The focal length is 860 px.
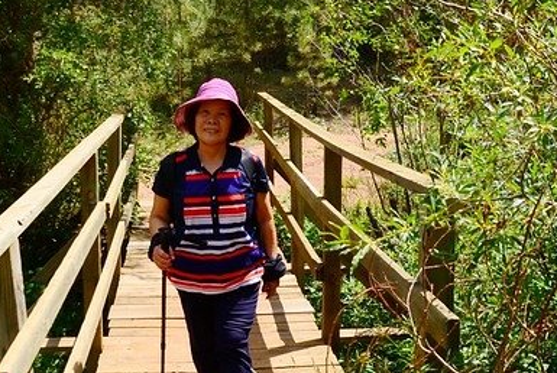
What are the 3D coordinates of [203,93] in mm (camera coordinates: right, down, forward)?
(-313, -385, 3571)

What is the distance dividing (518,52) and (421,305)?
104 centimetres

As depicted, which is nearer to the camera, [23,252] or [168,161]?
[168,161]

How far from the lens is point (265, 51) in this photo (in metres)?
18.5

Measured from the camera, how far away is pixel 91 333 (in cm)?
403

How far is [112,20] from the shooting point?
30.6 ft

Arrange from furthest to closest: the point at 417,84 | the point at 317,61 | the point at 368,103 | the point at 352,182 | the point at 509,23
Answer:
the point at 317,61
the point at 352,182
the point at 368,103
the point at 417,84
the point at 509,23

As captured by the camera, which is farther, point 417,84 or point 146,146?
point 146,146

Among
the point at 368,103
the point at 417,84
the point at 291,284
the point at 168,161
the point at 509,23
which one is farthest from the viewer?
the point at 368,103

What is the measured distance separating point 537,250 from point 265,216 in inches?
52.5

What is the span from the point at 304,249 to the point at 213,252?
240 centimetres

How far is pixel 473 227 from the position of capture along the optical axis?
9.05 feet

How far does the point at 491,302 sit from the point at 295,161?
13.2ft

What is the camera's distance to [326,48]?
7.79 m

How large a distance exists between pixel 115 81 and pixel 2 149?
146 cm

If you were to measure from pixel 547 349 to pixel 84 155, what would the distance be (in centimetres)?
245

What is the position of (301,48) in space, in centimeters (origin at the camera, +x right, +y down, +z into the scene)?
(36, -230, 1465)

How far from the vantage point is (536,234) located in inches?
106

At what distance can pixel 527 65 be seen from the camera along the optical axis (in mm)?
3029

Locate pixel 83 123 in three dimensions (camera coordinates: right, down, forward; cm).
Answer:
(-213, -69, 929)

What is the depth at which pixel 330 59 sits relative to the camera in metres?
7.32

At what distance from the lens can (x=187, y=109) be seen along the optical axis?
12.0ft
